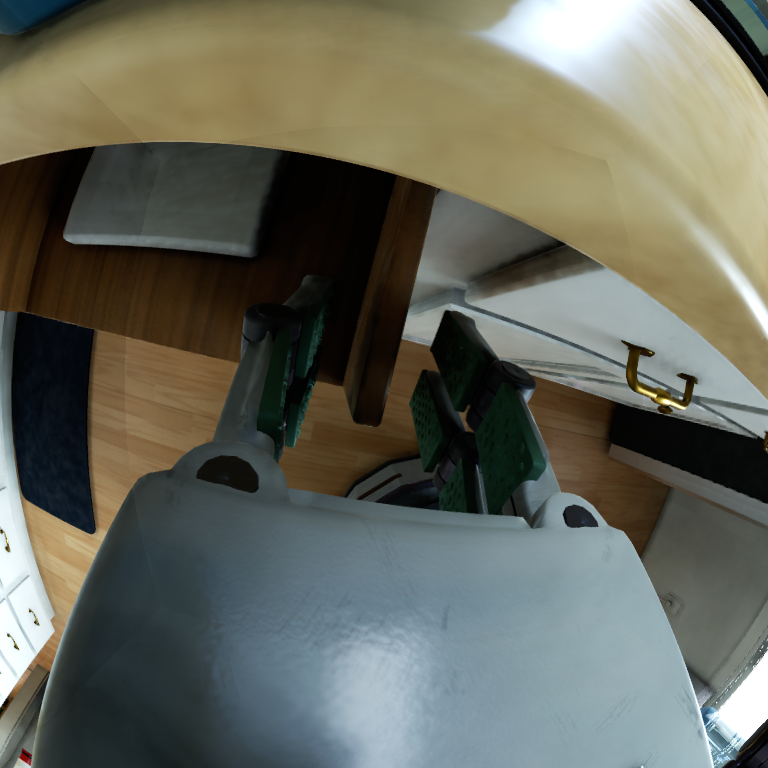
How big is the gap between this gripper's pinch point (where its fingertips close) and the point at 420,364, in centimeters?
84.9

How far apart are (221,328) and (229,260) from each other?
0.140 feet

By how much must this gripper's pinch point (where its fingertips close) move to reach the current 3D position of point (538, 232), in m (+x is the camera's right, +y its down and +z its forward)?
(0.074, -0.063, 0.001)

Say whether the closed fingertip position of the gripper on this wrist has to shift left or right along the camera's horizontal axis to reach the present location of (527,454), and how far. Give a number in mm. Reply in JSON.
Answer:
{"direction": "right", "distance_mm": 33}

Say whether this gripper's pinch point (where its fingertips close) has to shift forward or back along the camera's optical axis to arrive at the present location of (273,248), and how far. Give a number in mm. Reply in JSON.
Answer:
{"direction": "forward", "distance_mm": 53}

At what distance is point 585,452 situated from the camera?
111.9 centimetres

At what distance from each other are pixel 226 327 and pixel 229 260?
0.042 meters

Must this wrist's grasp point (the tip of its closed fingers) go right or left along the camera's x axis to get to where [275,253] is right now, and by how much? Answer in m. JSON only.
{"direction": "left", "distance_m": 0.063}

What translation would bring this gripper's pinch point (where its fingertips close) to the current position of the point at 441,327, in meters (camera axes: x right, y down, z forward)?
(0.027, -0.016, 0.005)

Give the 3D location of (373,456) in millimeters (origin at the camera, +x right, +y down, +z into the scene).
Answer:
(-32, 219, 980)

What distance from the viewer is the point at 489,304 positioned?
22.4 centimetres

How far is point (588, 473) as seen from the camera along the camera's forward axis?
113.7 cm

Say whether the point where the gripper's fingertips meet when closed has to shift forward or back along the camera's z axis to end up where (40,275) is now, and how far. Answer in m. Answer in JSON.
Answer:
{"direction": "forward", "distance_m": 0.019}

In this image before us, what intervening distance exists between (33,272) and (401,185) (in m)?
0.292

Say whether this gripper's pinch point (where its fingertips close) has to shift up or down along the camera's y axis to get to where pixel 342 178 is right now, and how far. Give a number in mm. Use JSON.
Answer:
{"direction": "up", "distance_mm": 125}

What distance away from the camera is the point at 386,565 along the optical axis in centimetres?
3.2

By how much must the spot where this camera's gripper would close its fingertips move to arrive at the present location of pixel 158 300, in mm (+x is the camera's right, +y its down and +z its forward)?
(-142, -47, 44)

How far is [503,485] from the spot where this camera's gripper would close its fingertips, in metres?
0.073

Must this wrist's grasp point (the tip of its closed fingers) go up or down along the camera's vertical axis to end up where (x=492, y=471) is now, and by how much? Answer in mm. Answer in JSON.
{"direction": "down", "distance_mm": 28}

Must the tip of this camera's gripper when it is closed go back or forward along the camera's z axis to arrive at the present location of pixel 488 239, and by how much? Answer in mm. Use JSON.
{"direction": "forward", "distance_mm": 27}
